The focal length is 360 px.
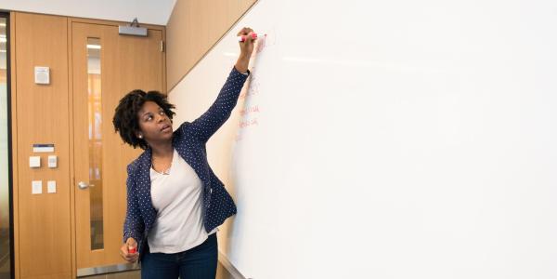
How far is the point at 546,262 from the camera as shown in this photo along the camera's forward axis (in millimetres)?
421

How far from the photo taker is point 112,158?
3.29m

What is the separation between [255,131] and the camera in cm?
120

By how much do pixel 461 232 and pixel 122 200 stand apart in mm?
3310

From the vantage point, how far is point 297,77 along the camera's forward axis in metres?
0.94

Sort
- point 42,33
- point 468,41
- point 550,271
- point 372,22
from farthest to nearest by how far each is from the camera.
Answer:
1. point 42,33
2. point 372,22
3. point 468,41
4. point 550,271

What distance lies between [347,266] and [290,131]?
15.1 inches

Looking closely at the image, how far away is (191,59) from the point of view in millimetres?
2268

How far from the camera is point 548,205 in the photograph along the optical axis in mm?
417

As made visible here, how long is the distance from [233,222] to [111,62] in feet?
8.20

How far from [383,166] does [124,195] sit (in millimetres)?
3171

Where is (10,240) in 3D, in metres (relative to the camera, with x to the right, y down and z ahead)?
(-2.25, 0.85, 3.00)

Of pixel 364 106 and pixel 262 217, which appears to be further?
pixel 262 217

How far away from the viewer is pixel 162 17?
340 centimetres

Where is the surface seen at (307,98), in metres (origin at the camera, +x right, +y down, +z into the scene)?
(0.07, -0.10, 0.89)

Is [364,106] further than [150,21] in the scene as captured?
No

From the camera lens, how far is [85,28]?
125 inches

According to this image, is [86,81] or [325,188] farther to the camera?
[86,81]

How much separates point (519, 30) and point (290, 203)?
2.20ft

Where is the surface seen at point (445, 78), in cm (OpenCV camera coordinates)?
(25, -9, 53)

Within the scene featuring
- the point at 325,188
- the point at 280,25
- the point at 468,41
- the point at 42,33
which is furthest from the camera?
the point at 42,33

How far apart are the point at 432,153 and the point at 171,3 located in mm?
3347

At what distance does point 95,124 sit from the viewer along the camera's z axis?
323cm
